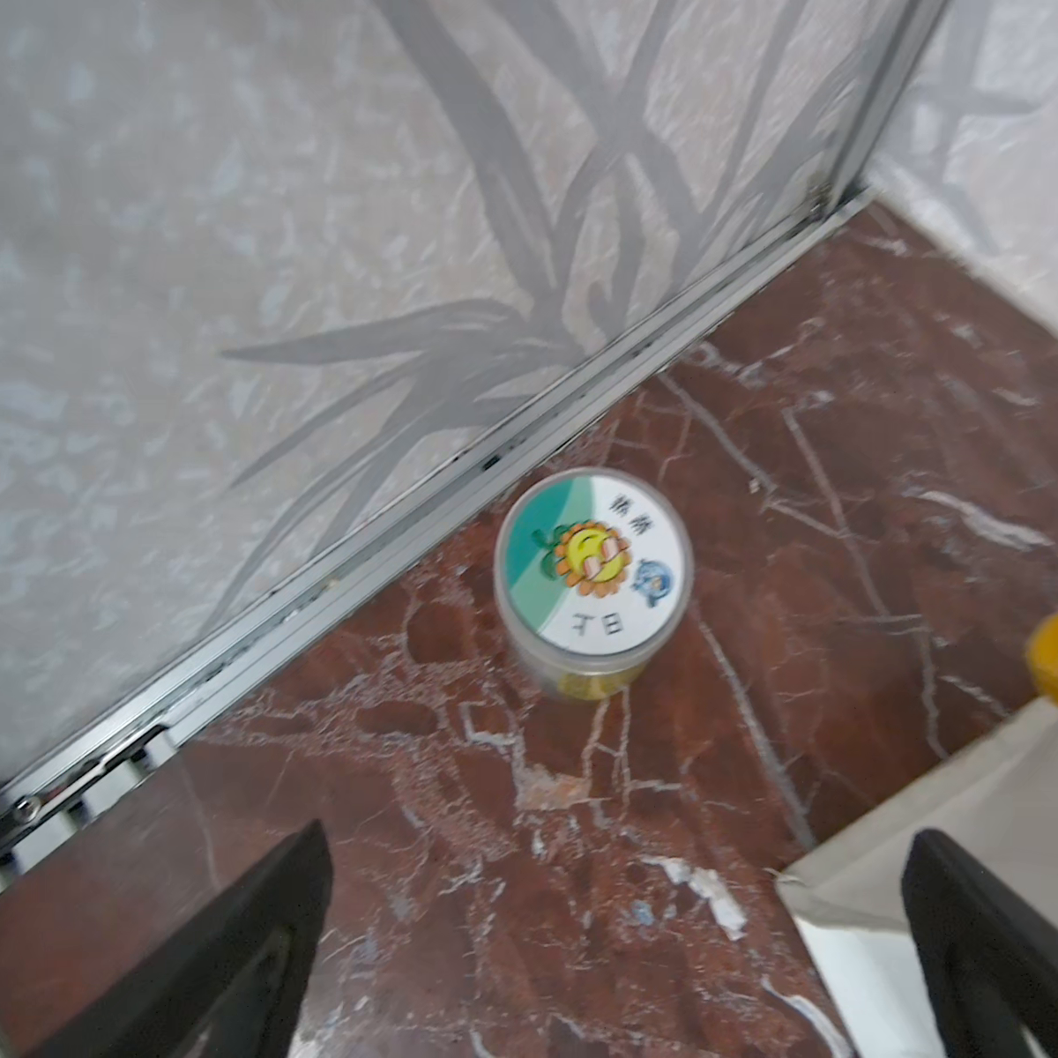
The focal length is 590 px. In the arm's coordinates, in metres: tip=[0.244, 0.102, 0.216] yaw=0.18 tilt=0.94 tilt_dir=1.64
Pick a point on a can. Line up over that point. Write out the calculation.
Can: pixel (592, 548)
Where the gripper would land: (547, 847)
Offset right in the image ≈ 0.009 m
Offset up in the image ≈ 0.105 m
Image right, in the arm's axes = (cos(yaw), sin(yaw)) = (cos(0.18), sin(0.18)) = (0.984, 0.179)
Image up, in the arm's axes = (-sin(yaw), cos(yaw)) = (-0.179, 0.984)
Move = offset right × image right + offset up × image up = 0.009 × (0.984, 0.179) + 0.105 × (-0.179, 0.984) = (-0.010, 0.105) m
Target = tip + move = (0.244, 0.102) + (-0.010, 0.105) = (0.234, 0.207) m
Distance to move = √((-0.010)² + 0.105²) = 0.105 m
Already lined up (within 0.02 m)? 0.105 ≥ 0.02, so no
